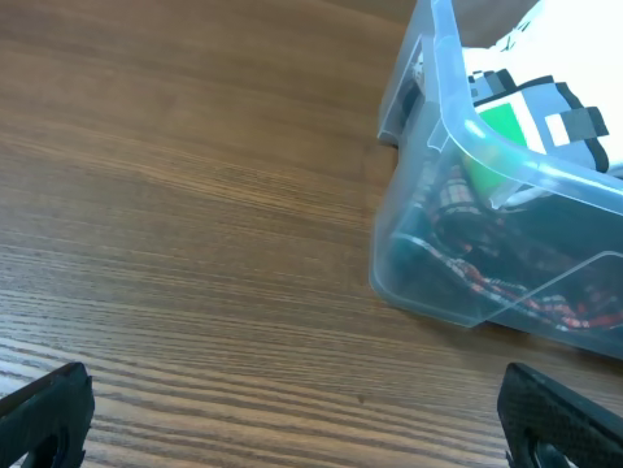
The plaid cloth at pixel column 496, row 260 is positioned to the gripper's right.
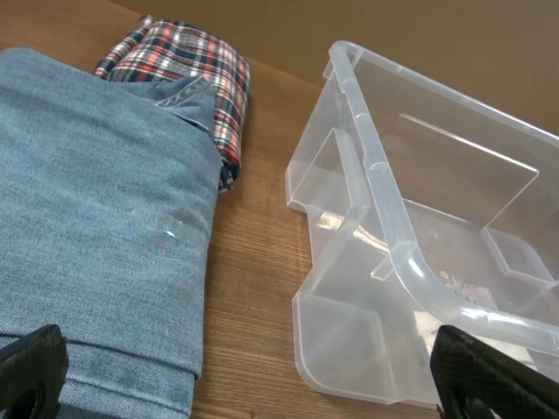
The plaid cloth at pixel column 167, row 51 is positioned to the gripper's left.
